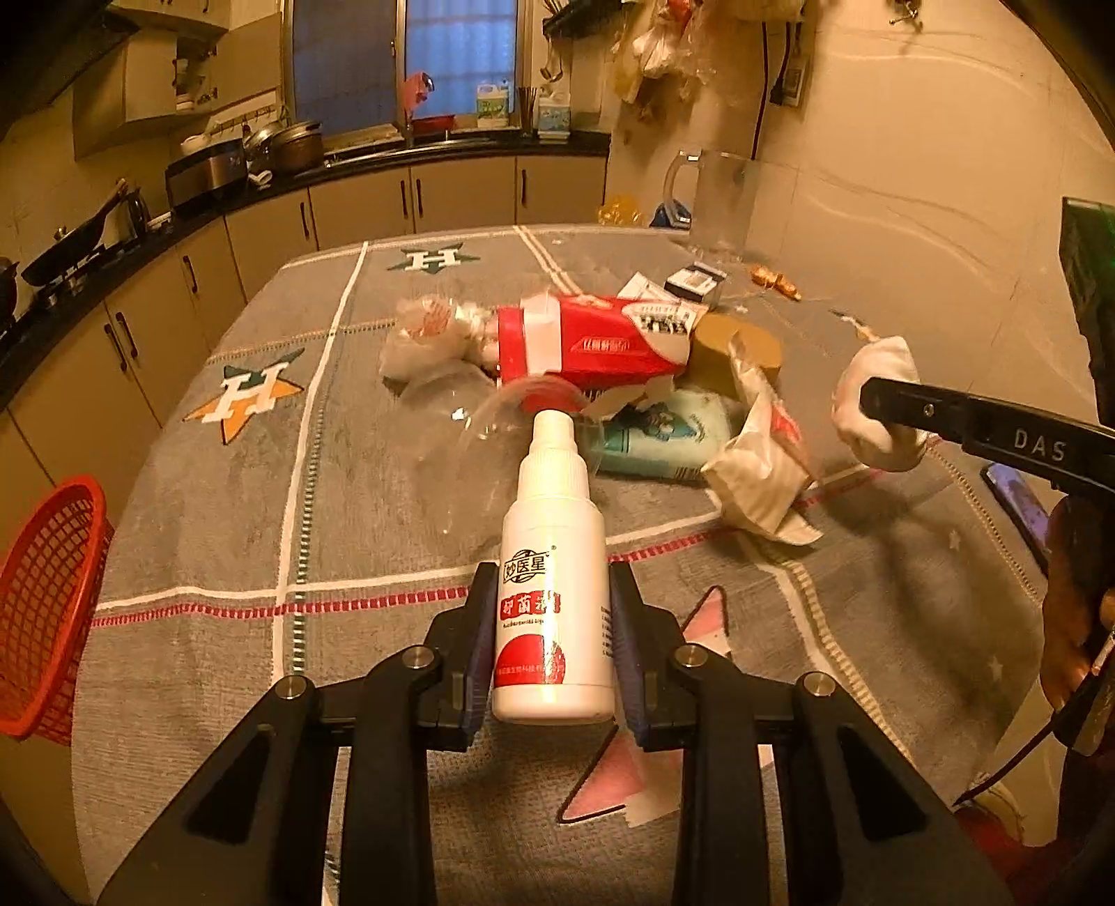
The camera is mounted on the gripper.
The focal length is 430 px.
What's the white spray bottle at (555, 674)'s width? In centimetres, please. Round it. My estimate is 3 centimetres.
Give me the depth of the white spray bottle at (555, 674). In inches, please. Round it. That's 3 inches.
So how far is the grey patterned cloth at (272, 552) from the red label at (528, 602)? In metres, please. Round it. My estimate is 0.14 metres.
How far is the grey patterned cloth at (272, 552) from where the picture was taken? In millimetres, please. Roughly 161 millimetres from the viewpoint.
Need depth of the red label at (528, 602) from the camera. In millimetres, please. The camera is 98 millimetres from the red label at (528, 602).
